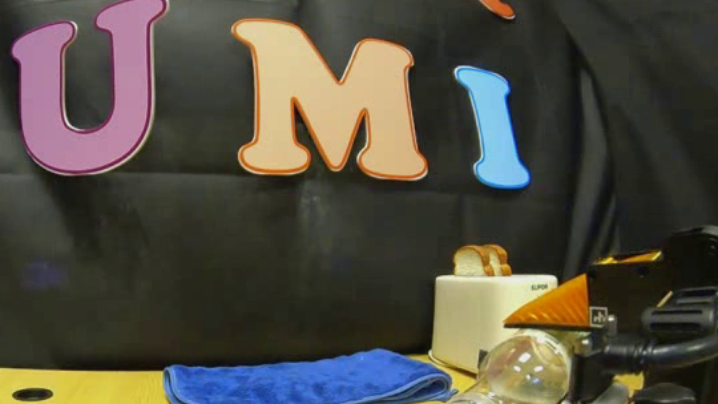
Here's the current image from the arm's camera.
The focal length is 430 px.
What's the 3D distance pixel 83,72 to pixel 391,1 (m)? No need to be exact. Leave out the unit. Answer: 0.62
Which of pixel 172,156 and pixel 375,326 is at the greater distance from the camera? Answer: pixel 375,326
Quick one: pixel 391,1 or pixel 83,72, which is farther out from the camera? Answer: pixel 391,1
I'd like to know the distance between pixel 375,326 and pixel 380,360. Report lengths in m. No need to be exact. Leave out the unit. Answer: 0.11
